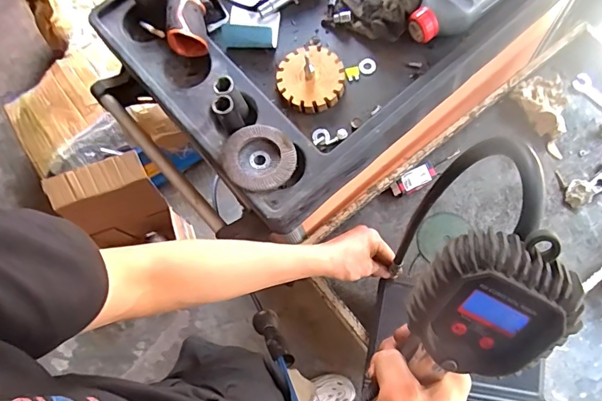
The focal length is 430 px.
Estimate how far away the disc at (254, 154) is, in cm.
54.7
